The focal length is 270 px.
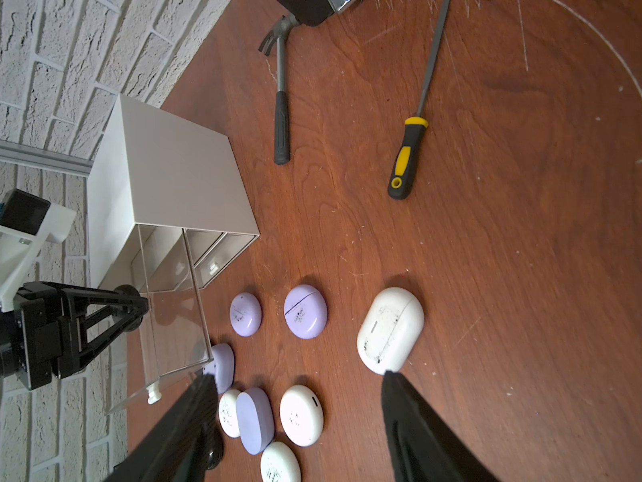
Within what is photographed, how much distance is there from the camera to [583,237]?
16.9 centimetres

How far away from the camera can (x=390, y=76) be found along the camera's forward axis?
0.24m

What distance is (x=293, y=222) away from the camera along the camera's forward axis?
1.006 ft

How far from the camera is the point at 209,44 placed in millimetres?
447

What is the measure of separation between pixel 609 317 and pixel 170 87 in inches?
28.85

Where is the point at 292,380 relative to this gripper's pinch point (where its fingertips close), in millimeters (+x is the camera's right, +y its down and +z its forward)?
(-26, 92, 198)

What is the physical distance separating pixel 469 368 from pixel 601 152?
5.70 inches

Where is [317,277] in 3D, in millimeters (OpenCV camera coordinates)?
(-5, 35, 281)

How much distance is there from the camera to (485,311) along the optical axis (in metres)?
0.20

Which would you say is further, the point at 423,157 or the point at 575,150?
the point at 423,157

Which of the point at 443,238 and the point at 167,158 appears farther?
the point at 167,158

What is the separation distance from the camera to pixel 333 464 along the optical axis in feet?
0.85

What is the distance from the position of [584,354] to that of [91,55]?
30.23 inches

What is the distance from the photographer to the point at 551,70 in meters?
0.18

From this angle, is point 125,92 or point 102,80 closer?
point 102,80

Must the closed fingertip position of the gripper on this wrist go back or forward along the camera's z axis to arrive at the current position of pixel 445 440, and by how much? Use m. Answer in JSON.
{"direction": "back", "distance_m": 0.031}

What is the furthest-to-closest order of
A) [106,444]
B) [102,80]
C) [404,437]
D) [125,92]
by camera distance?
[106,444] > [125,92] > [102,80] > [404,437]

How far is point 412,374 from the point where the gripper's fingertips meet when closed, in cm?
15.5

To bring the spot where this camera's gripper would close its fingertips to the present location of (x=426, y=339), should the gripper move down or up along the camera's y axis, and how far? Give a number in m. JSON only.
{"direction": "down", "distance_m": 0.021}

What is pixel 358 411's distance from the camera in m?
0.25

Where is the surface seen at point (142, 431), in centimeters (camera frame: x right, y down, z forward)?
(-35.1, 34.9, 50.9)

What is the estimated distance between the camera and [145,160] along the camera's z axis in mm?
272

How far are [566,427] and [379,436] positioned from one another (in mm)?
124

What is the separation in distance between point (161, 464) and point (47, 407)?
2.592ft

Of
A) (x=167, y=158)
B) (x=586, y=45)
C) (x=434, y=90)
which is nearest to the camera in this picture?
(x=586, y=45)

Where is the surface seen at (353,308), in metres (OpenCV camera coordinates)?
(0.029, 0.058, 0.254)

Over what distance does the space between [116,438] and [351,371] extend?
72.1 cm
